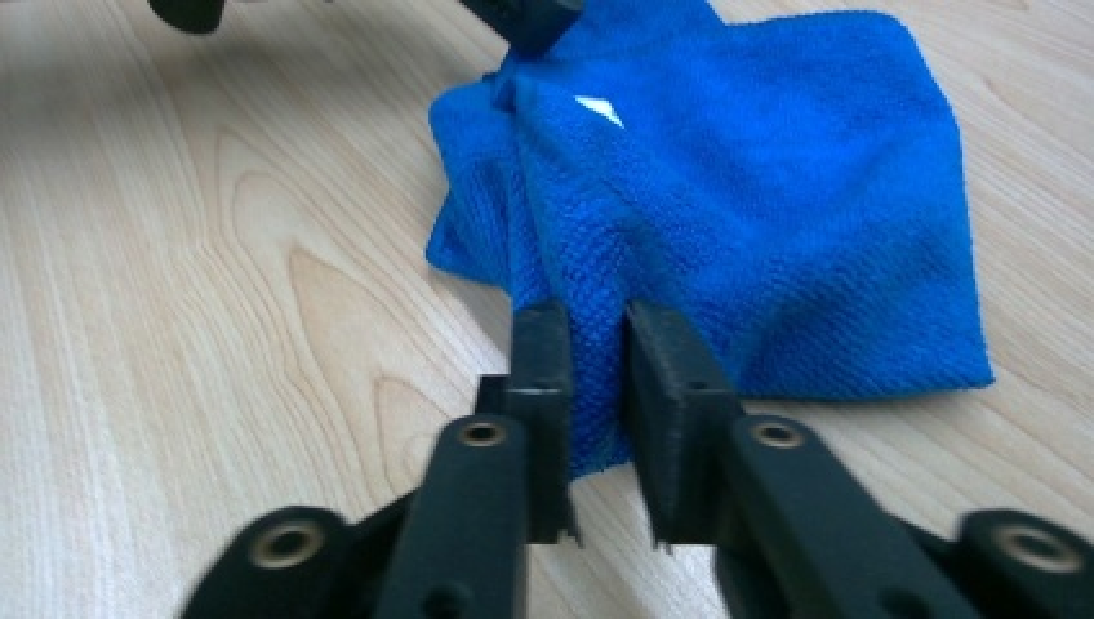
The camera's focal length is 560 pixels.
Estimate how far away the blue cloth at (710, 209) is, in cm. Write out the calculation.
Actual span ≈ 13.8 cm
Edges: (445, 268), (960, 155)
Span in the image = √((960 - 445)² + (268 - 155)²) = 527 px
Distance = focal length × actual span / span in the image = 560 × 13.8 / 527 = 14.7 cm
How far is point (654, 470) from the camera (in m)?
0.081
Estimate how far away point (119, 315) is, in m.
0.167
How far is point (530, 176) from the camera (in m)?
0.135
